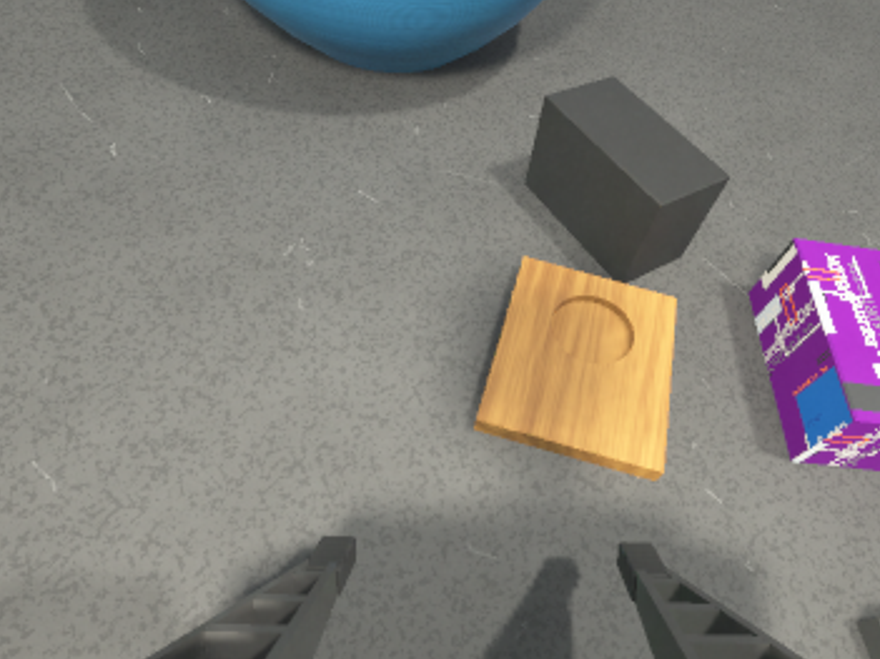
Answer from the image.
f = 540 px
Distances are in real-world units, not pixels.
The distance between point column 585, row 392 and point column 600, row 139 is 10 cm.
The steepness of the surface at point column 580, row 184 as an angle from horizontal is 90 deg.
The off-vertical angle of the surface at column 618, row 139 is 89 deg.
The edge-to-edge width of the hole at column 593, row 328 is 3 cm.
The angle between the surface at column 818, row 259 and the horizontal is 1 deg.
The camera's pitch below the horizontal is 54 deg.
